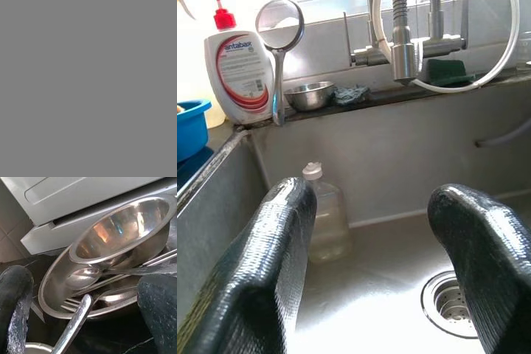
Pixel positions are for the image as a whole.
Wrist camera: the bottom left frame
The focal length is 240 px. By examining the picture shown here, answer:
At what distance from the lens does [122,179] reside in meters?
0.350

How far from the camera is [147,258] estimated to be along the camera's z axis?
234mm

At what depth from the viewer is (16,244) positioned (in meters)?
0.678

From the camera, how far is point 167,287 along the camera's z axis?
8.4 centimetres

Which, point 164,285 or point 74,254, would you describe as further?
point 74,254

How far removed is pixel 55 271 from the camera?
0.305 m

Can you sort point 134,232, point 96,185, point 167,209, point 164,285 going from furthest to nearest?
1. point 96,185
2. point 134,232
3. point 167,209
4. point 164,285

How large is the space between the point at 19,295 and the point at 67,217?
1.400ft

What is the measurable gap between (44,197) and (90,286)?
27.7 centimetres

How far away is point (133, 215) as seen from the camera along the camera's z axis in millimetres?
277

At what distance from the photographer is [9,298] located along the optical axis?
0.226 feet

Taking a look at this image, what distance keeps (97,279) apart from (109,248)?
0.049 m

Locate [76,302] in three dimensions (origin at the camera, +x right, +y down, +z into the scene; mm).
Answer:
(-13, 40, 256)

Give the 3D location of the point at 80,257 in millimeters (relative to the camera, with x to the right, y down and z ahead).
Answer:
(-10, -9, 272)

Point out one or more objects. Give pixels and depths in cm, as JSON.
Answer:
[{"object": "spoon handle", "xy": [60, 350], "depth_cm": 13.3}]

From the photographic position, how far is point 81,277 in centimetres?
28.5

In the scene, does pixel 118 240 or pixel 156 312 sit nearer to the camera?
pixel 156 312

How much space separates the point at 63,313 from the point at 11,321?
0.484 feet
